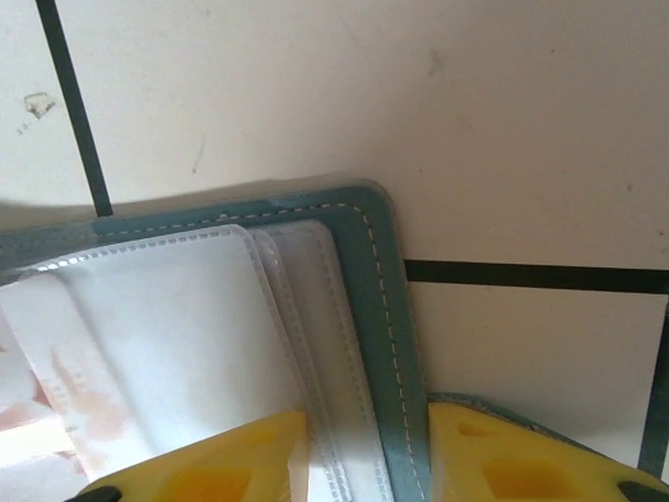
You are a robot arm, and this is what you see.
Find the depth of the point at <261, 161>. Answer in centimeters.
8 cm.
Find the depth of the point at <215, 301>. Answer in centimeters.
9 cm.
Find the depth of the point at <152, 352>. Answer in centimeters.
10 cm.
